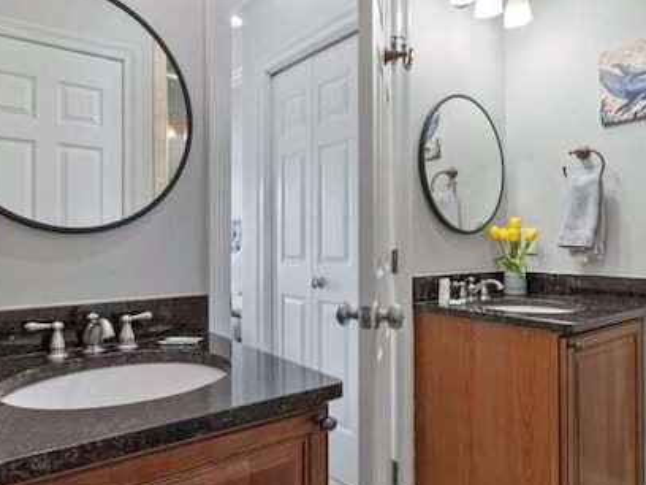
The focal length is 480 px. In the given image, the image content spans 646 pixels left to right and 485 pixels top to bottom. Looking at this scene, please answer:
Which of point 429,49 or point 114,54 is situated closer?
point 114,54

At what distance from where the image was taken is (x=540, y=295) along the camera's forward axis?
7.64 feet

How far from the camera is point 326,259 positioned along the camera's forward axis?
244 centimetres

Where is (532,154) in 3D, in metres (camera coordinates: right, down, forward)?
(0.98, -0.41, 2.42)

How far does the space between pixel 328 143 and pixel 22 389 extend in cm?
182

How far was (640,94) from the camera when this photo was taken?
2096 mm

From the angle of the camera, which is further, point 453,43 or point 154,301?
point 453,43

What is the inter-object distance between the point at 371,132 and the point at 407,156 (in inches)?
33.8

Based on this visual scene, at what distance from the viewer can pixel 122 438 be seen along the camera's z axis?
63cm

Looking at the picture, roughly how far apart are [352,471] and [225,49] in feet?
6.38

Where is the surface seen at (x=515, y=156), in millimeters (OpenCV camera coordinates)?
(924, -419, 2484)

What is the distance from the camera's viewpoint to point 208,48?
4.63 feet

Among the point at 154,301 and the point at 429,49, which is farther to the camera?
the point at 429,49

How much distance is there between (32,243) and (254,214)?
171 centimetres

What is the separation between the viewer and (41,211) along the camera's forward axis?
112 cm

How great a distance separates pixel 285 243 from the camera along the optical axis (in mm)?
2685

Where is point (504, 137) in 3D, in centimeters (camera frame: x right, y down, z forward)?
(88, -52, 251)

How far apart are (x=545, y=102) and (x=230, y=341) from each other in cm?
192

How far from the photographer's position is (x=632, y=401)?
78.3 inches

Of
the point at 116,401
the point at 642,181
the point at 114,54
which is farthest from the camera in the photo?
the point at 642,181

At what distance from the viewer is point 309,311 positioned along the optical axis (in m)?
2.53

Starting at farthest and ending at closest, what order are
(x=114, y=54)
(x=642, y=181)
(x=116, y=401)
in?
1. (x=642, y=181)
2. (x=114, y=54)
3. (x=116, y=401)

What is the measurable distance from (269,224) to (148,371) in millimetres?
1713
